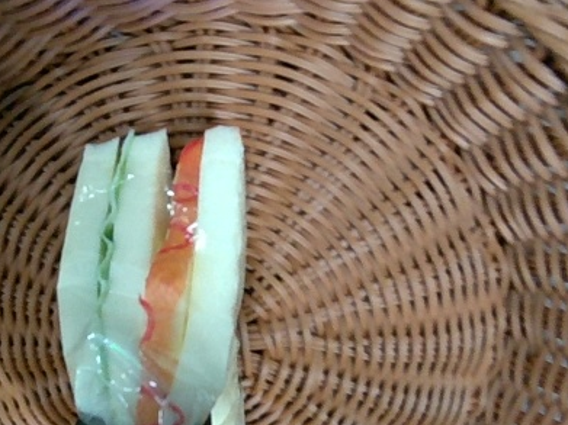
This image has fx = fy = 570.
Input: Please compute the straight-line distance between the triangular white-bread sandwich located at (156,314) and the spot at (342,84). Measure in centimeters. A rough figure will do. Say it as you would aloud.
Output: ten centimetres
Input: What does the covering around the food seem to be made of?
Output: It seems to be made of clear plastic film.
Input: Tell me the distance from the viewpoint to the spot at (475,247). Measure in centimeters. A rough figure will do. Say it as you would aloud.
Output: twenty centimetres
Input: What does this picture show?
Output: A sandwich with green and orange-red fillings, in shiny clear wrapping, against a brown woven surface that looks like a basket.
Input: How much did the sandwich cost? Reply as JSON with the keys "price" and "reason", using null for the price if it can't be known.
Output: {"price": null, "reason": "The photo shows no price, so I can't tell what the sandwich cost."}
